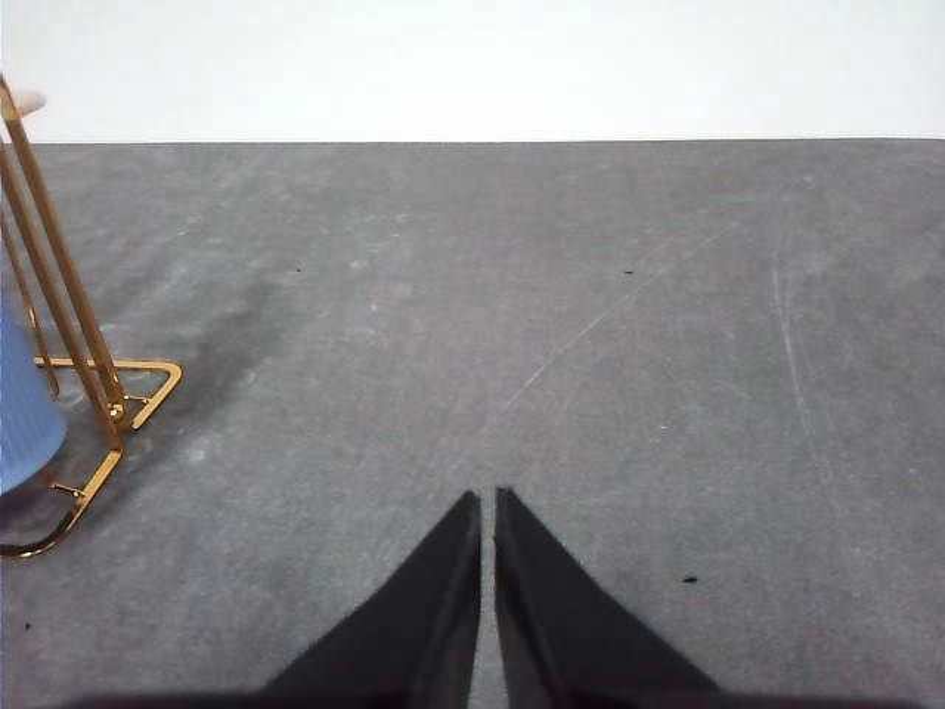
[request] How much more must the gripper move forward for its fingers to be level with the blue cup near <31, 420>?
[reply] About 5.1 in along the axis.
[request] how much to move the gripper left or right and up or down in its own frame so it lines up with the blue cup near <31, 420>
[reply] Move the gripper 7.0 in left and 1.8 in down.
